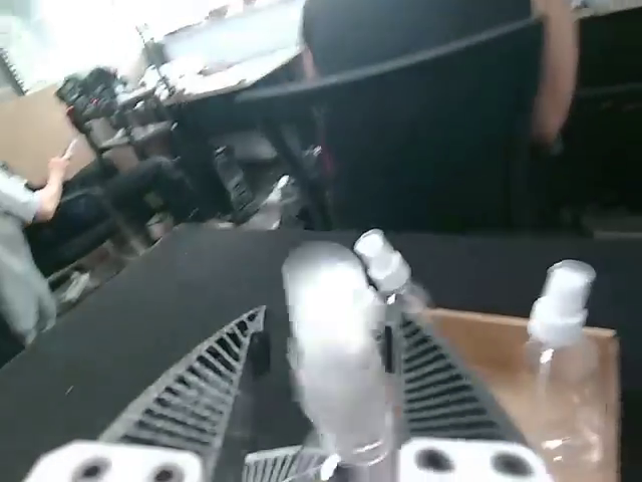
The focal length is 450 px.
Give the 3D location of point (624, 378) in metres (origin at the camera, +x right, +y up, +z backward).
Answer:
(0.204, -0.094, -0.301)

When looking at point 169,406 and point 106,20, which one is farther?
point 106,20

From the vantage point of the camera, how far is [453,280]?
425 mm

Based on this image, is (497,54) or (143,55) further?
(143,55)

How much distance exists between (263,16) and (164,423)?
8.504ft

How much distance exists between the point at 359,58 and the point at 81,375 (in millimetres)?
557

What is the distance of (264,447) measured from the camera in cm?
35.7

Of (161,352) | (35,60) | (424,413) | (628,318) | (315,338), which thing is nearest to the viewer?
(424,413)

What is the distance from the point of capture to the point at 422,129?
0.663 m

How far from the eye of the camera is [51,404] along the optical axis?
0.502 m

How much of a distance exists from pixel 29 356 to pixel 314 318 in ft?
2.059

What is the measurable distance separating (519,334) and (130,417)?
1.018ft

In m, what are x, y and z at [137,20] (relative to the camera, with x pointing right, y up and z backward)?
(-1.002, 1.212, -2.582)

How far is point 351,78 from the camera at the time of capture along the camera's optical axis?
0.640 metres

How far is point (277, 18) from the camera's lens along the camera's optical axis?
2.374m

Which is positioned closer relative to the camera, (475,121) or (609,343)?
(609,343)

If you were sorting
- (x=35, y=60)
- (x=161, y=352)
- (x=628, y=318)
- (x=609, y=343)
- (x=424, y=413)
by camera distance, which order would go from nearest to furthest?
1. (x=424, y=413)
2. (x=609, y=343)
3. (x=628, y=318)
4. (x=161, y=352)
5. (x=35, y=60)

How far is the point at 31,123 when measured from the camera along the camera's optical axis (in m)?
2.211

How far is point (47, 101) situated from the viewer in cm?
228.1

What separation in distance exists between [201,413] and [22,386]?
1.930 ft

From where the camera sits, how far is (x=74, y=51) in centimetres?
261.0

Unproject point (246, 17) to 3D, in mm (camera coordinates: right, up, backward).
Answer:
(-364, 1146, -2407)

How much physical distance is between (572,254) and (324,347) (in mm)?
359
